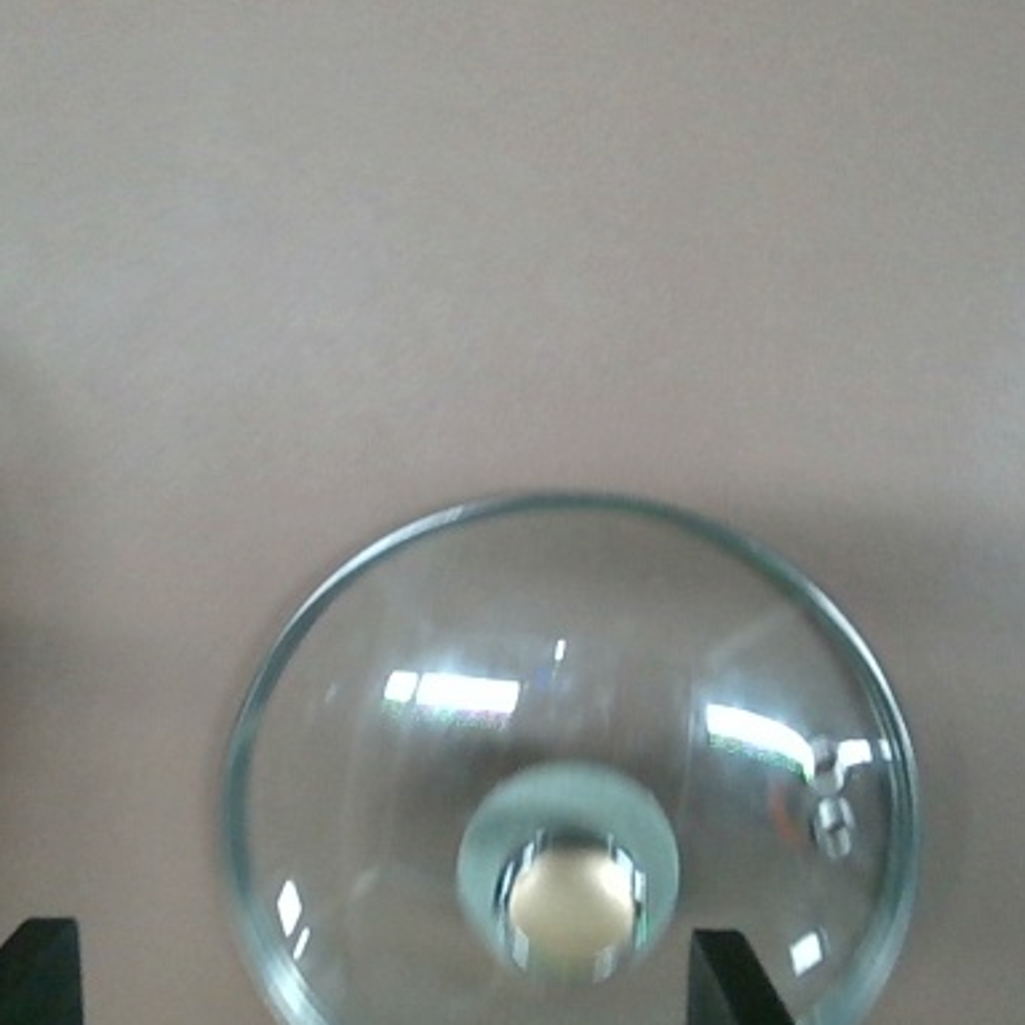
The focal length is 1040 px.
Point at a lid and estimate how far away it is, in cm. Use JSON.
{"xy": [575, 818], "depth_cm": 31.8}
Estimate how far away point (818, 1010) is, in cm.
36.6
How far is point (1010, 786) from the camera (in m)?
0.354
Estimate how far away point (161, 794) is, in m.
0.374
